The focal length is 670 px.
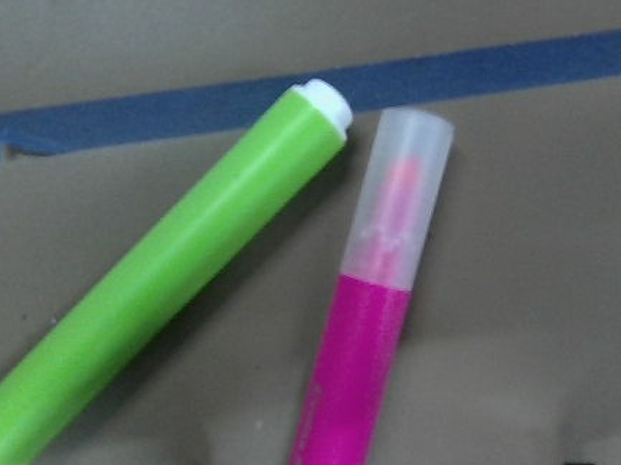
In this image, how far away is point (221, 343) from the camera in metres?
0.14

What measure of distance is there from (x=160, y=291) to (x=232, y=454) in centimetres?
4.0

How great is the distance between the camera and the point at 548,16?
0.15 meters

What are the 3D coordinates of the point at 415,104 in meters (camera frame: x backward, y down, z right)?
(-0.147, -0.028, 0.023)

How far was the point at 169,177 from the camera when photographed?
14.5 cm

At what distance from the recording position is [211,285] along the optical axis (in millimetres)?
145

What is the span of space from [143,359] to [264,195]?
4.5 cm

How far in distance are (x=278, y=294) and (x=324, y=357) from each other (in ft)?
0.06

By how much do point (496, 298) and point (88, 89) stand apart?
9.9 centimetres

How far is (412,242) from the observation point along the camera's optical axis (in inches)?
5.45

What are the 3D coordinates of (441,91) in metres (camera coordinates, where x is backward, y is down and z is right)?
(-0.147, -0.031, 0.029)

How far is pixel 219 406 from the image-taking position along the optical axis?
5.72 inches

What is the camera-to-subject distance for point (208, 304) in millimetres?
145

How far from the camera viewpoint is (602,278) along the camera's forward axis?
147mm

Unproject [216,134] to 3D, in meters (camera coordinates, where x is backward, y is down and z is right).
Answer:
(-0.145, -0.021, -0.020)

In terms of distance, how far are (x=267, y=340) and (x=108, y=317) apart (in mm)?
33

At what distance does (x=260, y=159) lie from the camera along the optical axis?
0.437 ft
